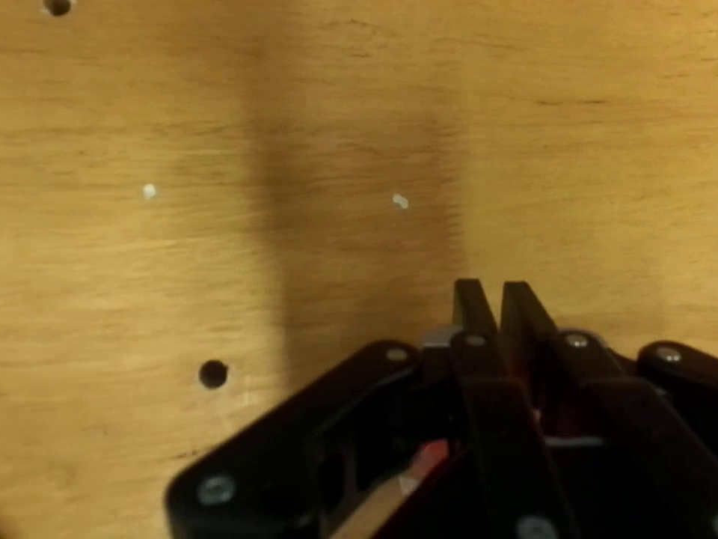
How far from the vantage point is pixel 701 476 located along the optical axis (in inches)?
2.85

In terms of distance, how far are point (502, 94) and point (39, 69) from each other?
6.05 inches

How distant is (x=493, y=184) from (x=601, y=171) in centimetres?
4.1

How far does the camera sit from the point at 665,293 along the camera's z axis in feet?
0.63

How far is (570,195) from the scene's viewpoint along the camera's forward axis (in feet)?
0.63

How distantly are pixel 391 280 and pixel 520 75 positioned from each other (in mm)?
87

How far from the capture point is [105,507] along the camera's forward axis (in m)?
0.18

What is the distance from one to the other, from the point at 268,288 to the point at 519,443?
0.389 feet

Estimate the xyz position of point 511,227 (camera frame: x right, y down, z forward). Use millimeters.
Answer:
(54, -15, 190)

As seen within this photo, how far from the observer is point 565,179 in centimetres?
19.2

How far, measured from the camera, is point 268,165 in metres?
0.19

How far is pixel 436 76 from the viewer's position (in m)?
0.19

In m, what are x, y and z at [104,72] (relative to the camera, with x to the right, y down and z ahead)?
(-0.082, -0.064, 0.187)

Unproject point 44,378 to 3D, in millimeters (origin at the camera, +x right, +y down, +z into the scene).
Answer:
(-99, 35, 183)

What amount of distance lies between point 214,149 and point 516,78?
0.11 metres

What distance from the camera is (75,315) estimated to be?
0.18m

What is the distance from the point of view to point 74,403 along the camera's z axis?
0.602 ft

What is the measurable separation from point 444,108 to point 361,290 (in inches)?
2.76
